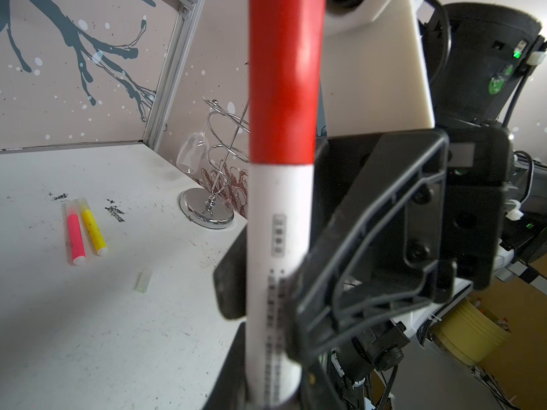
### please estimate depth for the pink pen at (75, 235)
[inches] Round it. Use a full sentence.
The camera is separated from the pink pen at (75, 235) by 14 in.

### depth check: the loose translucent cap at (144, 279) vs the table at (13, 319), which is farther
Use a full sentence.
Looking at the loose translucent cap at (144, 279) and the table at (13, 319), the one further back is the loose translucent cap.

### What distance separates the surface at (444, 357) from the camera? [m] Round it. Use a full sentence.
The camera is separated from the surface at (444, 357) by 0.66 m.

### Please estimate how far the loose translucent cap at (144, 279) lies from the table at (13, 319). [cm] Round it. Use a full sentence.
In the real scene, the loose translucent cap at (144, 279) and the table at (13, 319) are separated by 15 cm, point to point.

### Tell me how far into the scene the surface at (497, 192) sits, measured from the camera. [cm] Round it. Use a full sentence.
The surface at (497, 192) lies at roughly 9 cm from the camera.

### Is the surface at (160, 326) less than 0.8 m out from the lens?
yes

